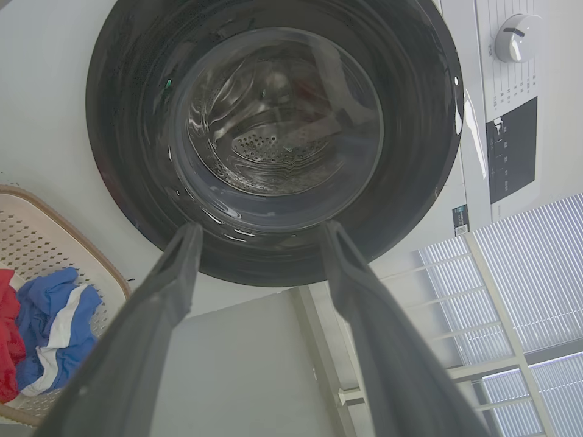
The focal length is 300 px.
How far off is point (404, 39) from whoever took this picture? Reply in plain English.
Point (404, 39) sits about 333 mm away.

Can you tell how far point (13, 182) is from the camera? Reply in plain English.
About 447 mm.

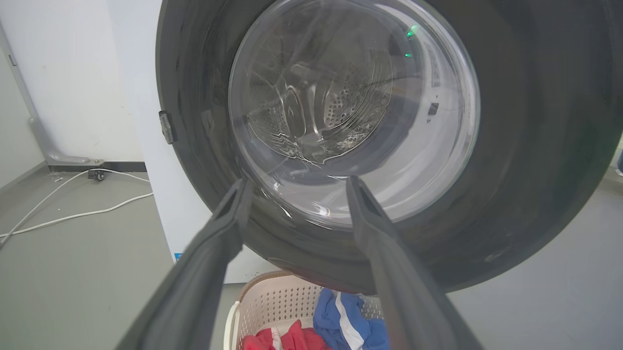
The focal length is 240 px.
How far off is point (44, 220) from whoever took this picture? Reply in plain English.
Point (44, 220) sits about 738 mm away.

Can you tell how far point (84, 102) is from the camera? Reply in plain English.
About 846 mm.

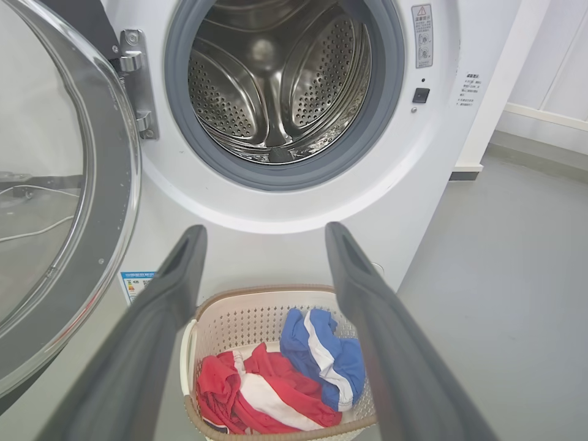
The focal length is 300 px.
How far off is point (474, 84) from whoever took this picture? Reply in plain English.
Point (474, 84) sits about 444 mm away.

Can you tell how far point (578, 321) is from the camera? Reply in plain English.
About 750 mm.

